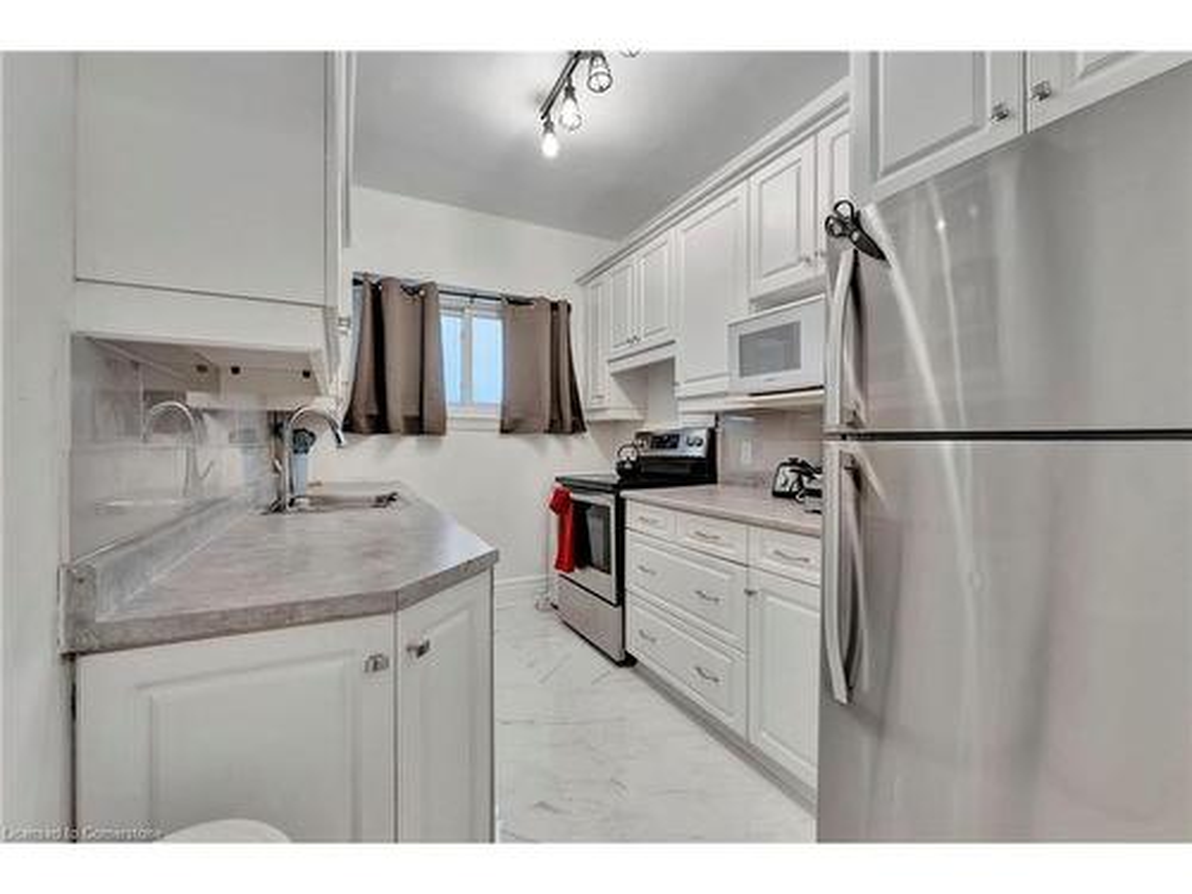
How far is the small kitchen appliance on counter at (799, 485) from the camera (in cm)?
215.2
